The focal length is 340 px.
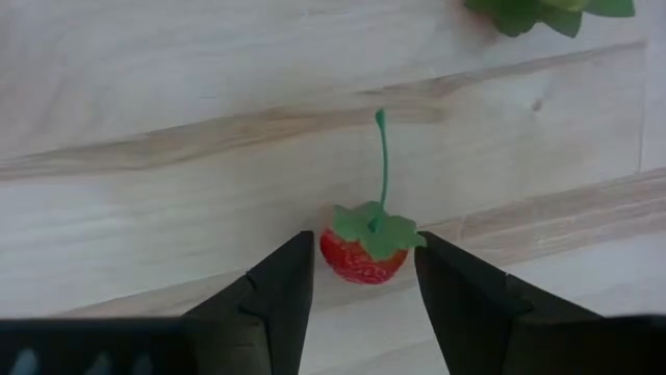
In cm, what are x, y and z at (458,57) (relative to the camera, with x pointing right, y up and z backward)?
(3.8, 4.1, -10.4)

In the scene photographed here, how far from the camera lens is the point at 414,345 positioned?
127mm

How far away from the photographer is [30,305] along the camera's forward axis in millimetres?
100

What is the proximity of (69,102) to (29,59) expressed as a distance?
1.3cm

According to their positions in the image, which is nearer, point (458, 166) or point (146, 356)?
point (146, 356)

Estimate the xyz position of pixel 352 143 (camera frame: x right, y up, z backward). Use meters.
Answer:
(0.005, 0.015, -0.105)

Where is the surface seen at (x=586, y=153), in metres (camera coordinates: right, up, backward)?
(0.090, 0.013, -0.119)

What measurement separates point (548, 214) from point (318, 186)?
0.086 m

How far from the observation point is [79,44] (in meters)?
0.087

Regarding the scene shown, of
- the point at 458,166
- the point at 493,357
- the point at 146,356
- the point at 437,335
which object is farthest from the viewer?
the point at 458,166

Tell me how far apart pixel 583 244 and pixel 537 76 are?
0.222 feet

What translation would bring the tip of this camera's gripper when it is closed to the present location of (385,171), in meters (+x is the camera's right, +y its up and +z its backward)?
(0.006, 0.025, 0.001)

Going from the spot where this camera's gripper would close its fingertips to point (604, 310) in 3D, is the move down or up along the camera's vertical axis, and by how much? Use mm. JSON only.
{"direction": "down", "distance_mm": 31}

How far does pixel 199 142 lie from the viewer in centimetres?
9.7

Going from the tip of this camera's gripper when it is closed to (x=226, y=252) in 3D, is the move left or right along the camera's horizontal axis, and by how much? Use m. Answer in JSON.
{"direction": "left", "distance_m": 0.045}

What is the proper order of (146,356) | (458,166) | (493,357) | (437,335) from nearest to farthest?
1. (146,356)
2. (493,357)
3. (437,335)
4. (458,166)

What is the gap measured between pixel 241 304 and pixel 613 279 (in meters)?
0.150

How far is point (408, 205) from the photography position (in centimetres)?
11.3

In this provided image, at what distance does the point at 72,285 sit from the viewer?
0.330 ft

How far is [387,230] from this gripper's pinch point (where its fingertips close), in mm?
13

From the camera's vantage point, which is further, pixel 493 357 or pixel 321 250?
pixel 321 250

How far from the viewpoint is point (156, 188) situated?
0.098m

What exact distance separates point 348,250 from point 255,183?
35mm

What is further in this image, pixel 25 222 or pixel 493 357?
pixel 25 222

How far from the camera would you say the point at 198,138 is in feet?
0.318

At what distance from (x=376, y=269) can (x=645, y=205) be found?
11.5cm

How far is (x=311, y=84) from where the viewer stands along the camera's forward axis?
0.323 ft
